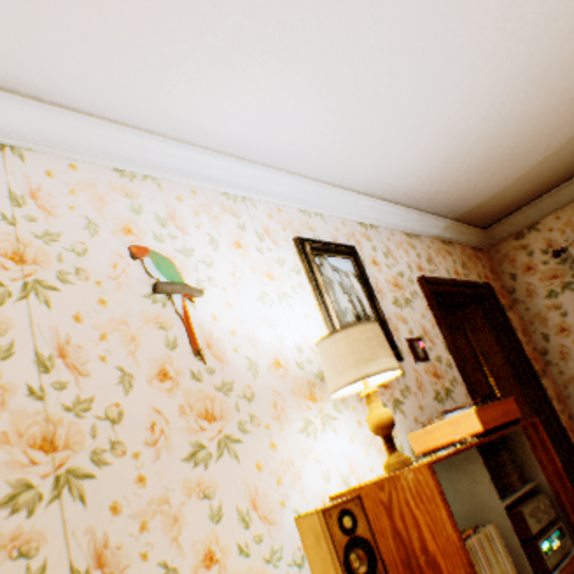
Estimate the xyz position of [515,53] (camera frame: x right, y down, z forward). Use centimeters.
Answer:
(158, -162, 376)

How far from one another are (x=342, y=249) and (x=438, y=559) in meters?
2.34

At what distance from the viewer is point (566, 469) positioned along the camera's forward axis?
18.6ft

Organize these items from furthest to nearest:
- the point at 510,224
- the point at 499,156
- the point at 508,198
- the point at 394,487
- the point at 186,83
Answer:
the point at 510,224 → the point at 508,198 → the point at 499,156 → the point at 186,83 → the point at 394,487

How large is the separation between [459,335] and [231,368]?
3.96 m

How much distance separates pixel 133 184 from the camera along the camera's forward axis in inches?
125

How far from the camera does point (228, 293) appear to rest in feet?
10.8

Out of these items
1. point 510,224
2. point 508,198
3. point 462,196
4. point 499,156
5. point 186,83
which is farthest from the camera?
point 510,224

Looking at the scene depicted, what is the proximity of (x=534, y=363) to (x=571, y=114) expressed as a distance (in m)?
2.81

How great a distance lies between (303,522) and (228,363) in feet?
2.94

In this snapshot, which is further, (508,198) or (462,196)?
(508,198)

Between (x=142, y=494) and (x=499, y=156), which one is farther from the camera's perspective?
(x=499, y=156)

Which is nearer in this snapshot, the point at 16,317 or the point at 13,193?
the point at 16,317

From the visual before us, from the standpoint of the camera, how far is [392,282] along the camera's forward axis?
4838 mm

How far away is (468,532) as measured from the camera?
2920 millimetres

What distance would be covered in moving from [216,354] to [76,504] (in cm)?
105

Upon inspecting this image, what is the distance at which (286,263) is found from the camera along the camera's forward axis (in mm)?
3856

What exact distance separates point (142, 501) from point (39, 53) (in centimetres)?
204

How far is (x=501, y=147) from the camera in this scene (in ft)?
16.6

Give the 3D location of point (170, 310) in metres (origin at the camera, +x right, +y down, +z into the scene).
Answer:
(-0.60, 0.11, 2.93)

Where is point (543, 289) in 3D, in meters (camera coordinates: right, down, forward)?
(3.06, 0.02, 6.64)

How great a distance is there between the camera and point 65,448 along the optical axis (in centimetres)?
223

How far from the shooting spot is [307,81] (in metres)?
3.33
